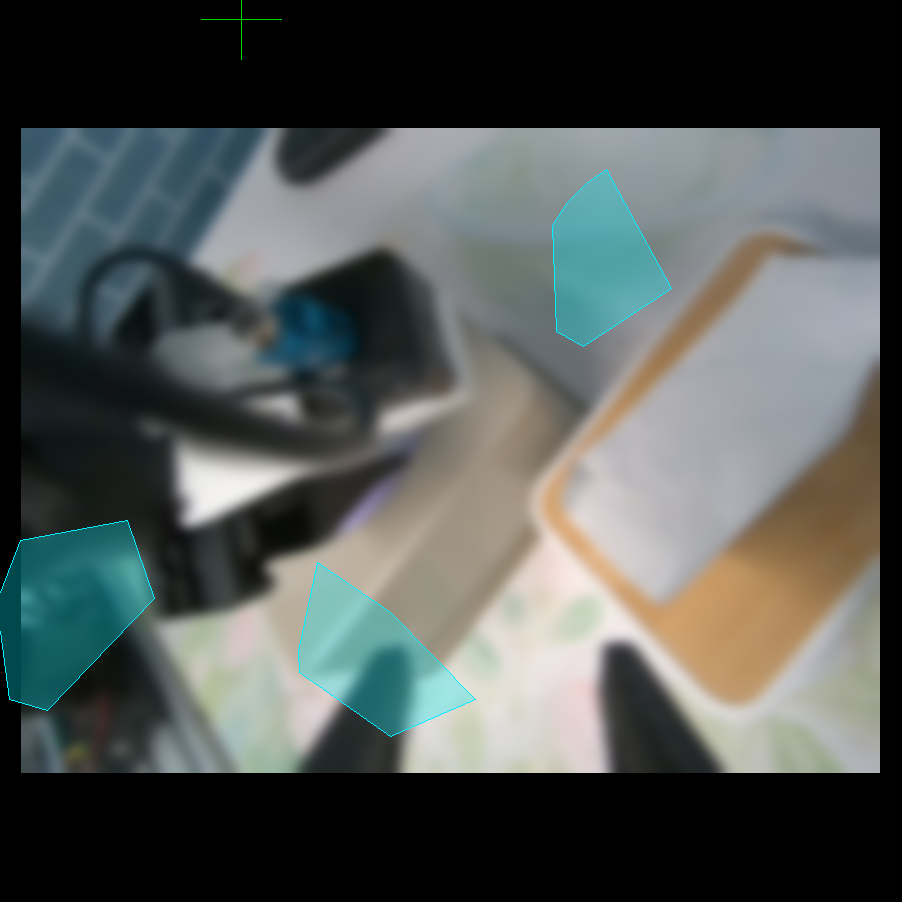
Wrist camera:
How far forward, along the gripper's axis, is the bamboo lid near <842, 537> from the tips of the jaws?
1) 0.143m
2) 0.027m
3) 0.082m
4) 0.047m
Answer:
3)
